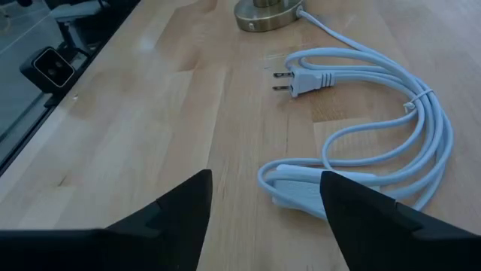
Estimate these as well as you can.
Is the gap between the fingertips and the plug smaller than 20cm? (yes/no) Yes.
